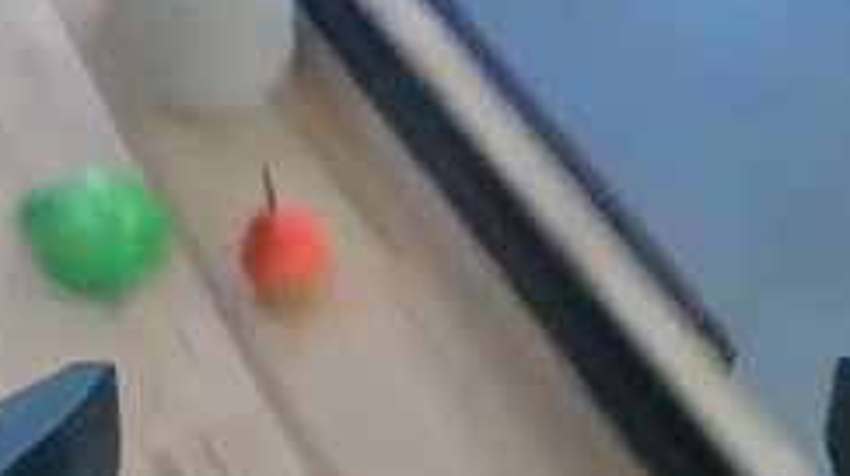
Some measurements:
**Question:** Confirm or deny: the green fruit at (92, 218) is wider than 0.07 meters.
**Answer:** No.

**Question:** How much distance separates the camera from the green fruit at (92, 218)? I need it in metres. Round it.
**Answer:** 0.42 meters.

